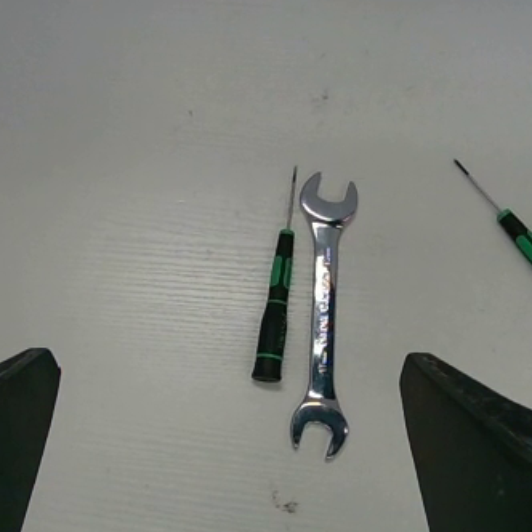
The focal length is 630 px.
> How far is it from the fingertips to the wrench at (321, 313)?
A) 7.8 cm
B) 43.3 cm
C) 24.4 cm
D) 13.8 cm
C
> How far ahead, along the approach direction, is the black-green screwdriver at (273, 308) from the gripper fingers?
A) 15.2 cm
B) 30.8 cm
A
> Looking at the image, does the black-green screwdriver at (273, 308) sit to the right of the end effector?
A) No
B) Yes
B
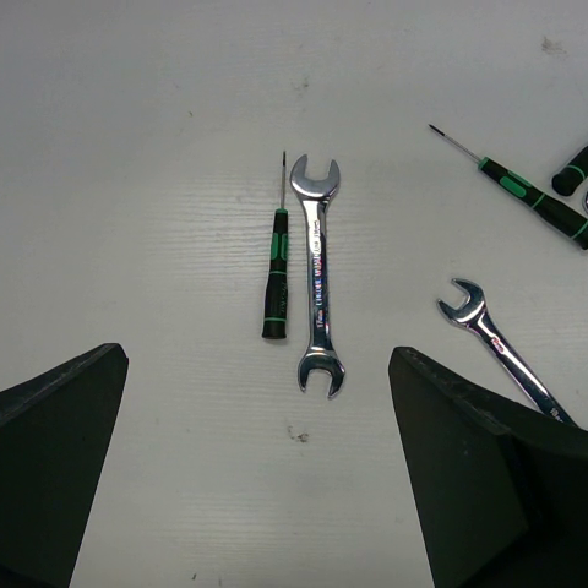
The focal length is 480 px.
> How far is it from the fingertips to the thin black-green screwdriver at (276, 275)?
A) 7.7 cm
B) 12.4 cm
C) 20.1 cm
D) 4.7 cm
C
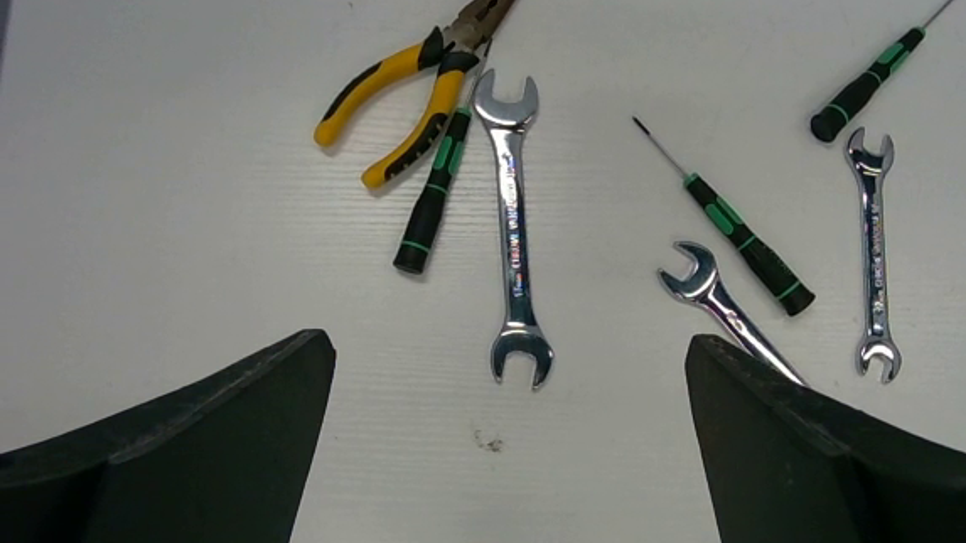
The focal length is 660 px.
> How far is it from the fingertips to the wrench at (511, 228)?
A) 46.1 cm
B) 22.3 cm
B
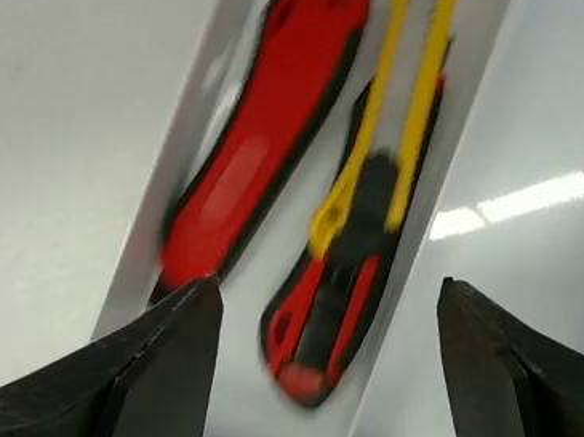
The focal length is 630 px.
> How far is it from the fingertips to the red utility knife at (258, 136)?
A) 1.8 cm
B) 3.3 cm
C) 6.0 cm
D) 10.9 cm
D
